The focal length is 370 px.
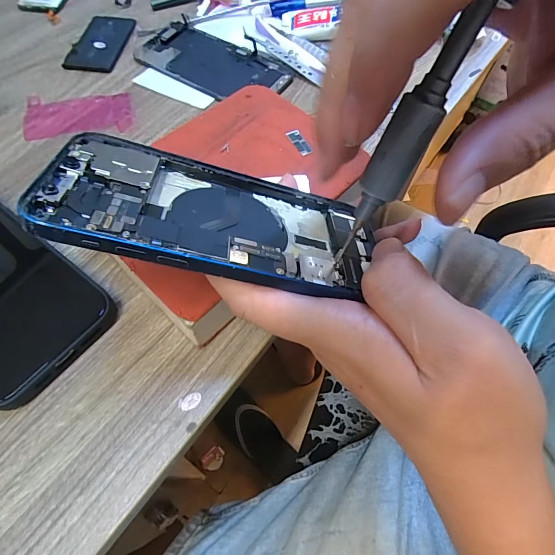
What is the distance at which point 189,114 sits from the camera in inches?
12.46

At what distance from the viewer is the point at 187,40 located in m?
0.353

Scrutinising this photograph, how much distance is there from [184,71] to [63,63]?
0.379 ft

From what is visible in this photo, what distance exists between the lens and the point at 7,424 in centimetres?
19.4

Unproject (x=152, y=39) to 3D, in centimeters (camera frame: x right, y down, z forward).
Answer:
(-12.2, -23.4, 35.9)

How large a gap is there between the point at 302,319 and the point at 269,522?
0.927 ft

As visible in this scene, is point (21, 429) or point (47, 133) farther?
point (47, 133)

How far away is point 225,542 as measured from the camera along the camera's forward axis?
0.322 metres

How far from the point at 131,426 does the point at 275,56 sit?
1.094ft

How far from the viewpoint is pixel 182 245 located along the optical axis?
0.451 feet

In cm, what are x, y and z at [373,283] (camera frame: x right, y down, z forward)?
(3.5, 0.2, 13.5)

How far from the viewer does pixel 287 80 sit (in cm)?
33.0

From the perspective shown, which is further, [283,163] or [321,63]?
[321,63]

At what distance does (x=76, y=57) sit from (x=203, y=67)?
0.120 meters

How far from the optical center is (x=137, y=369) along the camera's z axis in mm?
210

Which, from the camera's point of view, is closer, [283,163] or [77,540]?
[77,540]

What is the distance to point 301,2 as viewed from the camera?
0.384 metres

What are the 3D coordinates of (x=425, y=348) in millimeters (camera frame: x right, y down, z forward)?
(51, 25, 127)

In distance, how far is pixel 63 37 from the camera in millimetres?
365

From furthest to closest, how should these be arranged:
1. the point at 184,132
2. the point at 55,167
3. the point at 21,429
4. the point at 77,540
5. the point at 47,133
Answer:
the point at 47,133 → the point at 184,132 → the point at 21,429 → the point at 77,540 → the point at 55,167

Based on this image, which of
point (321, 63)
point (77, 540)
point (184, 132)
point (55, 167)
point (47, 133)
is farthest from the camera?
point (321, 63)

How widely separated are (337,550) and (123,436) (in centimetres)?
21.1

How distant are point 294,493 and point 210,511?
9.5 centimetres
